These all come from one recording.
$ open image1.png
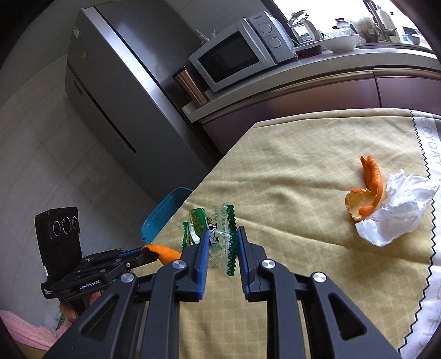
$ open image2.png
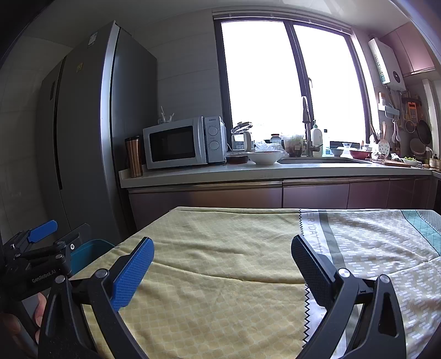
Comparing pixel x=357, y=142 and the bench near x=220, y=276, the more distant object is pixel x=357, y=142.
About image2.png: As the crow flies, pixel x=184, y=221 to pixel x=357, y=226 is 441 millimeters.
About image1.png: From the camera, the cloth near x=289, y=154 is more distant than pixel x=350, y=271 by 149 millimeters.
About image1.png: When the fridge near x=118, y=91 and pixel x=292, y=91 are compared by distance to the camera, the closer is pixel x=292, y=91.
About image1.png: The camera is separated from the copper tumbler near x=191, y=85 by 626 millimeters.
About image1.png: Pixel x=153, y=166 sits 1033 millimeters from the camera.
